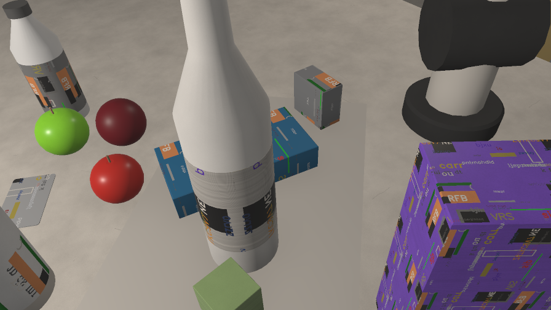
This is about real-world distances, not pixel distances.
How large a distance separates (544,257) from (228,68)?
0.718 feet

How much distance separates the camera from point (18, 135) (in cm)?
59.2

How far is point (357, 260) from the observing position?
41.3cm

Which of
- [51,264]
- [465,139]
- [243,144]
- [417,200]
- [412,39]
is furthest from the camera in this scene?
[412,39]

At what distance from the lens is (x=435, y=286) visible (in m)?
0.237

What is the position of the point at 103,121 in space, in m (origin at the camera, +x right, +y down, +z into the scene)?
(-0.228, -0.044, 0.519)

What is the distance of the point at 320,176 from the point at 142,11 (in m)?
0.652

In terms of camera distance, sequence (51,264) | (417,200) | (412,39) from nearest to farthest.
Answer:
(417,200) → (51,264) → (412,39)

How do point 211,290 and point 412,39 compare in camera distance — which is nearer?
point 211,290

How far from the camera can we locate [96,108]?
633mm

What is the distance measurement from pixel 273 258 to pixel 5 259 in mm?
245

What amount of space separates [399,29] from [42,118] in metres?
0.652

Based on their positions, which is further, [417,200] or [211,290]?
[211,290]

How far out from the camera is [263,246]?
389 millimetres

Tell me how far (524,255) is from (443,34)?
0.315 metres

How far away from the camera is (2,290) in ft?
1.138

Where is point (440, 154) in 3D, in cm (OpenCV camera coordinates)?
(9.7, 0.0, 23.1)

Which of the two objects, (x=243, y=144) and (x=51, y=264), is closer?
(x=243, y=144)

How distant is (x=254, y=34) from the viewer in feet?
2.626

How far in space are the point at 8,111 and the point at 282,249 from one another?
1.708 ft

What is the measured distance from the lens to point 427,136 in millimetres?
538

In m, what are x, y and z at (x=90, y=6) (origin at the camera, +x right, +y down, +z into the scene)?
(-0.444, -0.356, 0.941)

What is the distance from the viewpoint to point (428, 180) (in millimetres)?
227
